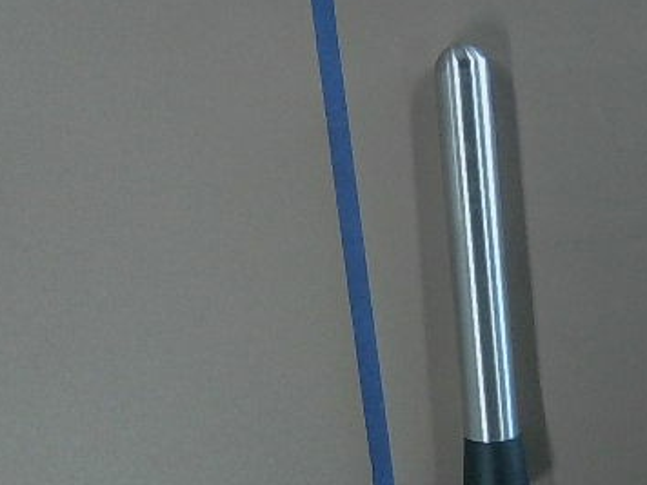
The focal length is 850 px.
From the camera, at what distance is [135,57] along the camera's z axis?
15.22 inches

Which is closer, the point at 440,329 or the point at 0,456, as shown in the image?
the point at 440,329

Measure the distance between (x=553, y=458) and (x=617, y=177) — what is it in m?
0.134

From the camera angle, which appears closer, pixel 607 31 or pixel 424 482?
pixel 607 31

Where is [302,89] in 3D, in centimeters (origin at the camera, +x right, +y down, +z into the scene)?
(-0.9, -6.9, 38.1)

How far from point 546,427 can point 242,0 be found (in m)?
0.239

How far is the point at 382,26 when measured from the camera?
375mm

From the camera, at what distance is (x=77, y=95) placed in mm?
391

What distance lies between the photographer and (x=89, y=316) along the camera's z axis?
40.1cm

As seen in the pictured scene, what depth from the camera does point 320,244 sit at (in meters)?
0.388

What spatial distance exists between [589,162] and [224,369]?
19.3 cm

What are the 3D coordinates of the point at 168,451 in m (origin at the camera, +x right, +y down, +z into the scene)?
(-0.072, 0.098, 0.405)

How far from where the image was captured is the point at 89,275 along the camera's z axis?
399mm

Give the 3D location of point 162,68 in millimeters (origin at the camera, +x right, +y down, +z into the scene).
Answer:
(-72, -78, 386)

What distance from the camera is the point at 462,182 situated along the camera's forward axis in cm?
36.6

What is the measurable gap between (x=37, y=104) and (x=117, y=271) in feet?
0.273

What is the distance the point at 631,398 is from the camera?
0.383m

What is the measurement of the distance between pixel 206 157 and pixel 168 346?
8.9 cm

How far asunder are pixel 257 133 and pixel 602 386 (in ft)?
0.645

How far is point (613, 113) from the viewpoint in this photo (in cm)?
37.0

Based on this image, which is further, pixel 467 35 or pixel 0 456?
pixel 0 456
